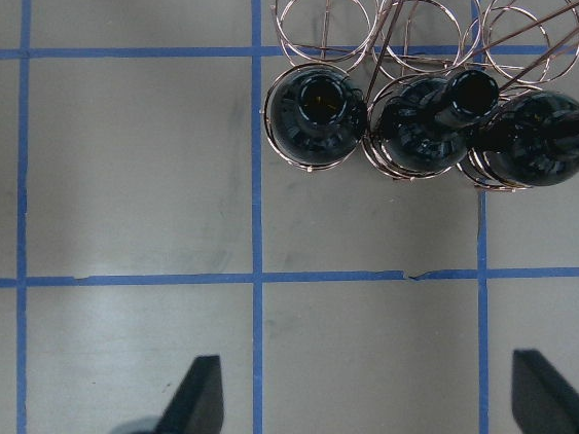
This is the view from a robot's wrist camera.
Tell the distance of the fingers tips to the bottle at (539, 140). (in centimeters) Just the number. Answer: 23.4
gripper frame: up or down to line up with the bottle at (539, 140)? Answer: up
